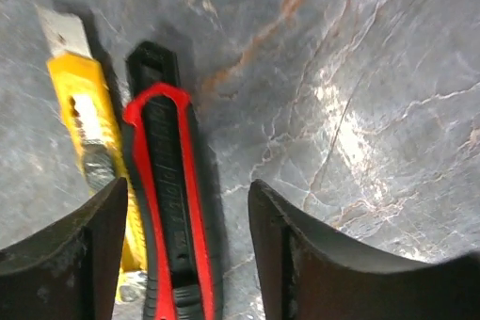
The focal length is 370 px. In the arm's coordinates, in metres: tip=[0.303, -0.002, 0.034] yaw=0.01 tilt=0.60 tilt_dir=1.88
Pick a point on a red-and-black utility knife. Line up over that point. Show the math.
Red-and-black utility knife: at (174, 219)
Where the gripper would land: (189, 181)
Gap right in the image ≈ -0.006 m
Gap up in the image ≈ -0.017 m
Image right, in the arm's axes = (cos(yaw), sin(yaw)) = (cos(0.01), sin(0.01)) = (1.000, 0.010)
Image up, in the arm's axes = (-sin(yaw), cos(yaw)) = (-0.010, 1.000)
Move = gap right × image right + gap up × image up = -0.006 × (1.000, 0.010) + (-0.017) × (-0.010, 1.000) = (-0.006, -0.017) m
Target = tip + move = (0.303, -0.002) + (-0.006, -0.017) = (0.297, -0.019) m
Length of the move = √((-0.006)² + (-0.017)²) = 0.018 m
Lined up before moving (within 0.02 m)? 0.018 < 0.02, so yes
